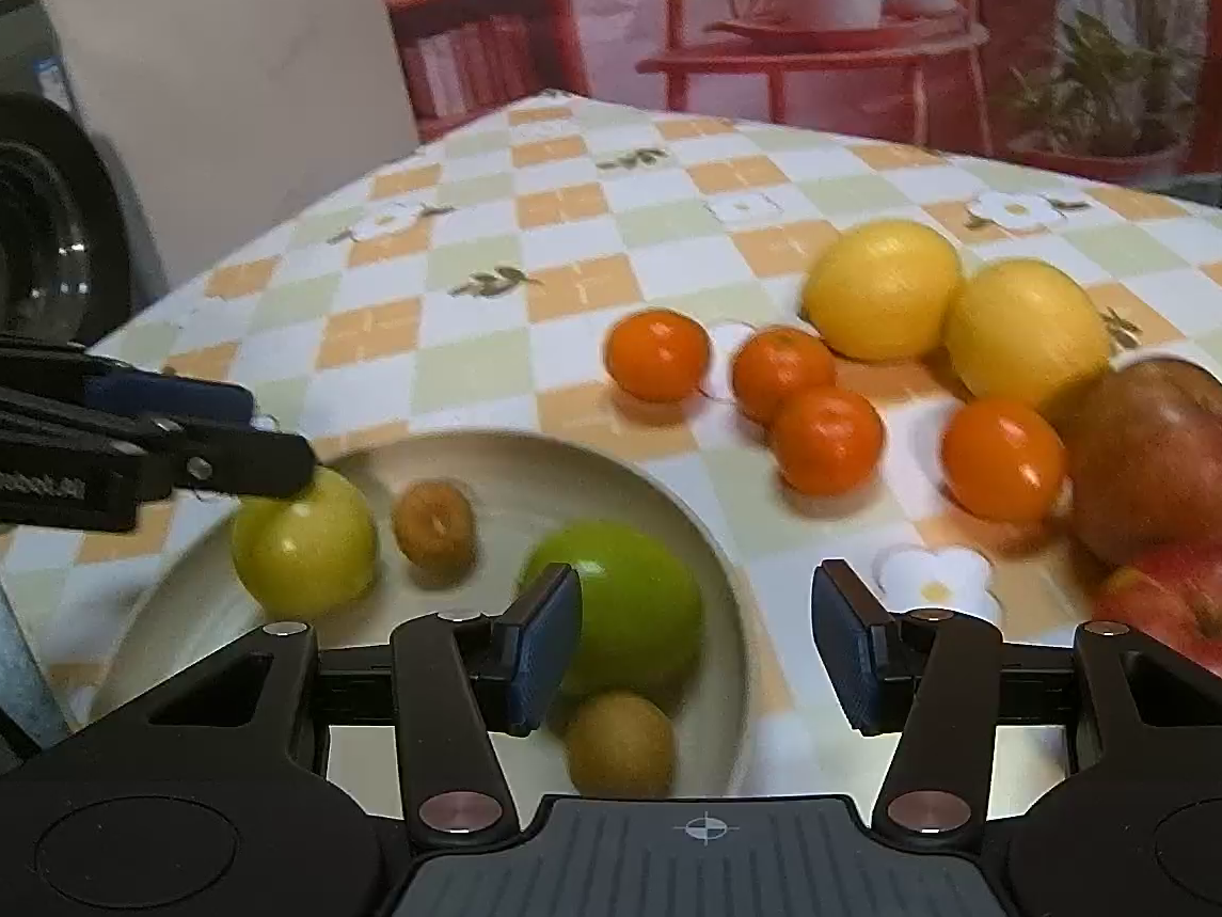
The yellow-green fruit at (878,294) lies at roughly 11.4 inches from the camera.
From the image, the width of the yellow-green fruit at (878,294) is estimated at 2.1 inches.
In this image, the depth of the red apple at (1210,602) is roughly 5.5 inches.
